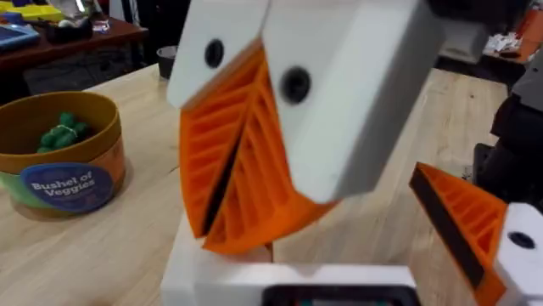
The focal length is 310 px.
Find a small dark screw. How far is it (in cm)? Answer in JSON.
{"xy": [215, 47], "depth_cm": 12.9}
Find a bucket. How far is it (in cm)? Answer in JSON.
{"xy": [63, 182], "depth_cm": 31.6}
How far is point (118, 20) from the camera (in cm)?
140.7
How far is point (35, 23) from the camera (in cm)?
121.8
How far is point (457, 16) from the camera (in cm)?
9.1
